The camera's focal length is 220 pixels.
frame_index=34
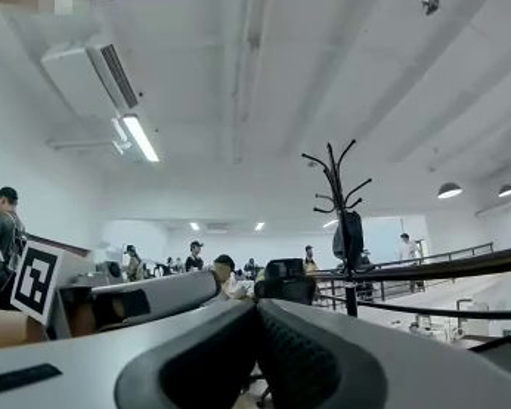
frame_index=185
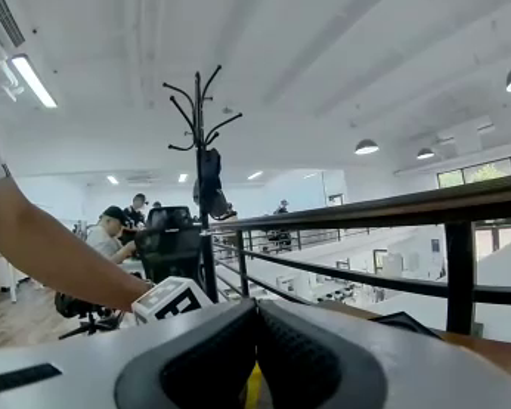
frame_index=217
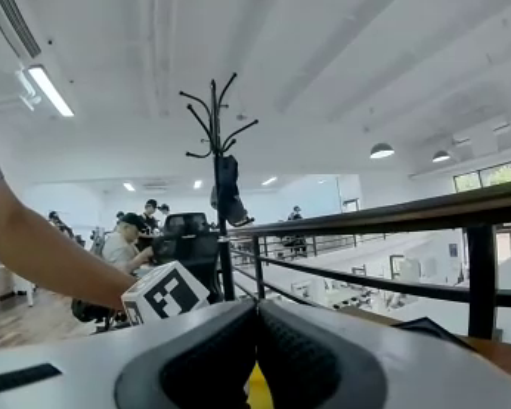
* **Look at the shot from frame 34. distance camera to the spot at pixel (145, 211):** 484 cm
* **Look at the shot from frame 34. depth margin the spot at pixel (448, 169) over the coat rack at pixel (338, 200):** 439 cm
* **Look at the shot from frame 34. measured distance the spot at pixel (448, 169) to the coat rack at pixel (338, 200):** 711 cm
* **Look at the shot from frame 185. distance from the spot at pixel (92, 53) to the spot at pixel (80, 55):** 19 cm
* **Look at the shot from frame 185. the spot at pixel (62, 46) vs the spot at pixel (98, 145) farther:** the spot at pixel (98, 145)
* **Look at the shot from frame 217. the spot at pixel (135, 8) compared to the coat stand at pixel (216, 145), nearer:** the coat stand at pixel (216, 145)
